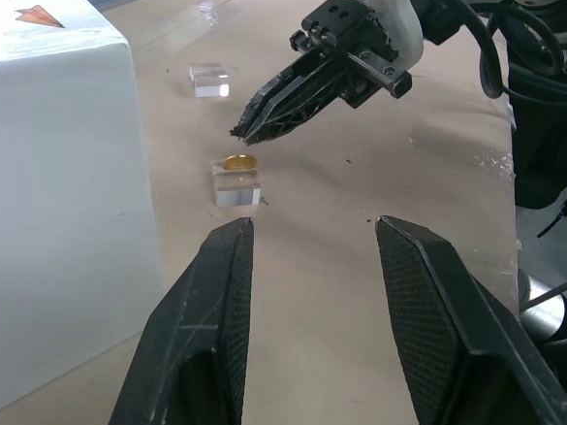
What distance separates the point at (88,106) from the camera, in metres?

0.101

Between the point at (28,411) and the point at (16,355), what's the distance, in metres?

0.024

does the point at (199,80) sit closer to the lens than the tiny shiny gold coin seen at (241,160) does
Yes or no?

No

Seen from the camera, which is farther off, the point at (407,241) or the point at (28,411)?

point at (28,411)

What is the true 3D distance from the tiny shiny gold coin seen at (241,160) to the point at (302,113), in metres?

0.049

Distance of the point at (245,205) from the lens, in metres?

0.250

